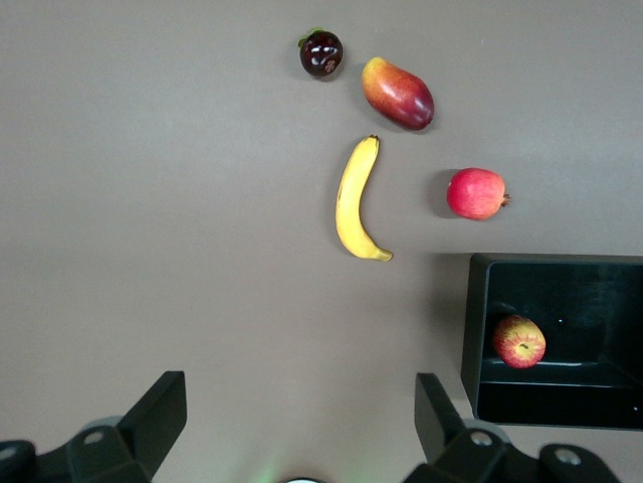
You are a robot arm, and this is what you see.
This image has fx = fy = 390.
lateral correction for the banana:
Right.
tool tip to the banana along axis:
43.2 cm.
